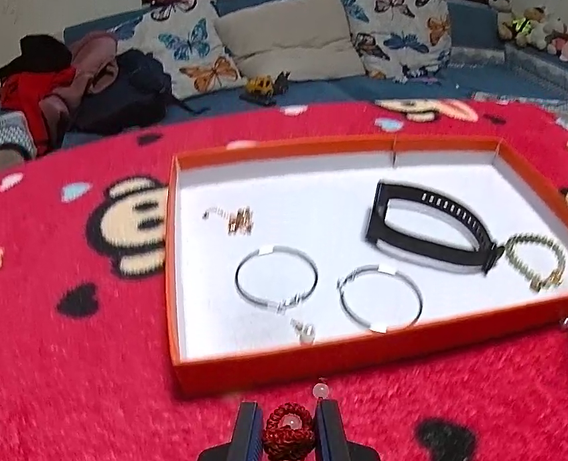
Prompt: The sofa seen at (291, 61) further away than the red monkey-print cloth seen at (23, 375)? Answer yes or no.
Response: yes

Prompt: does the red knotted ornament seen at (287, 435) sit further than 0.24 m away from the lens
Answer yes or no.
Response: no

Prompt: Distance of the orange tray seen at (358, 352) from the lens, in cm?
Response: That's 18.6 cm.

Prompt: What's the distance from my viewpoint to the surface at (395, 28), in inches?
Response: 67.4 in or so.

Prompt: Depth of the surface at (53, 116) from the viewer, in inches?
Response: That's 45.7 in.

